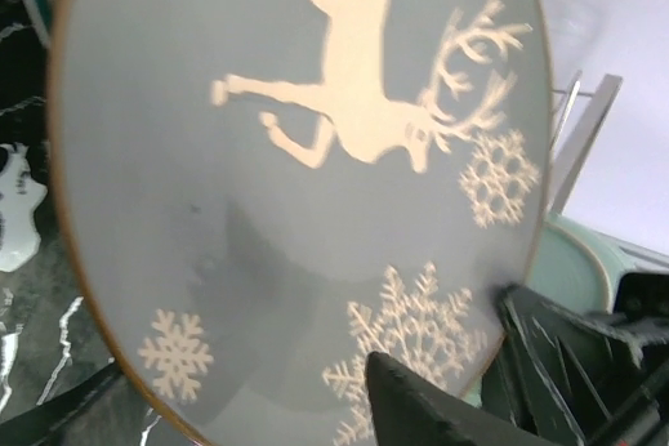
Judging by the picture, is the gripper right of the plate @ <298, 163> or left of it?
left
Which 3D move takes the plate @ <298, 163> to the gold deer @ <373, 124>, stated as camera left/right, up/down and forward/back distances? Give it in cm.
2.6 right / 1.7 up / 1.4 forward
